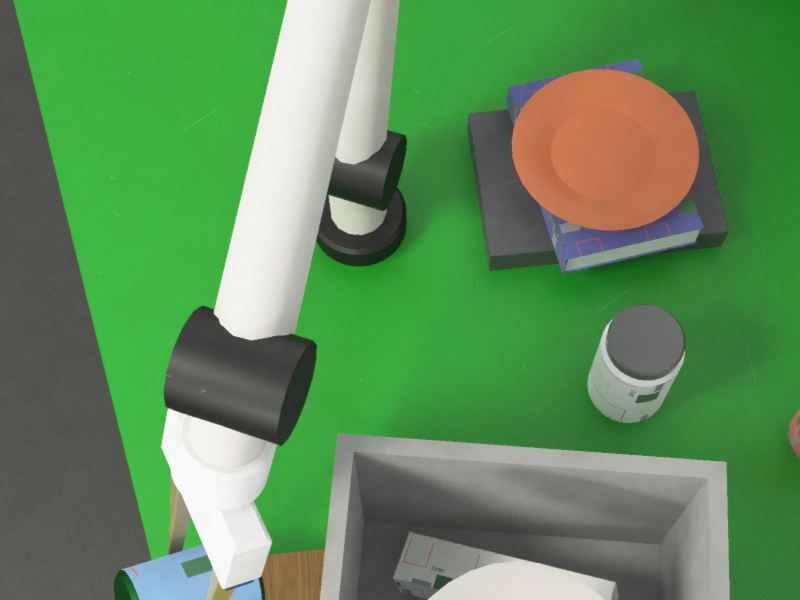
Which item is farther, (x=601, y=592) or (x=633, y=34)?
(x=633, y=34)

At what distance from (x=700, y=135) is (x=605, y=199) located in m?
0.15

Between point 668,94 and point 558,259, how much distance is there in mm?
201

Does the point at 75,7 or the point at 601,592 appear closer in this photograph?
the point at 601,592

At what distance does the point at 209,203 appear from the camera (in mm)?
1327

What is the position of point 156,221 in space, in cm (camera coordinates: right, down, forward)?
(-25.2, -8.1, 131.9)

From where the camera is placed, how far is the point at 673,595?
1083 millimetres

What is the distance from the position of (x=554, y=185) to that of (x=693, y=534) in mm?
384

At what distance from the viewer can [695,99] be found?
1.33 meters

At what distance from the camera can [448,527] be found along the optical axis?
3.861 feet

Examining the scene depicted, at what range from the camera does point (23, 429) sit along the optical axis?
222.3 centimetres

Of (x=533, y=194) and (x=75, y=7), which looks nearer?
(x=533, y=194)

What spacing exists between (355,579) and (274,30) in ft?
2.06

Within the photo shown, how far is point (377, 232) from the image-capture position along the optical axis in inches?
50.04

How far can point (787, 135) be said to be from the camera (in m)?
1.35

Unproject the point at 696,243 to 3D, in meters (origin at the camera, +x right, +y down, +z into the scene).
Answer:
(0.299, -0.057, 1.284)

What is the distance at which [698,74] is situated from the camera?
1384mm

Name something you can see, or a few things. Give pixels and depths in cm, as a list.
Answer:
- plate (605, 149): 126.4 cm
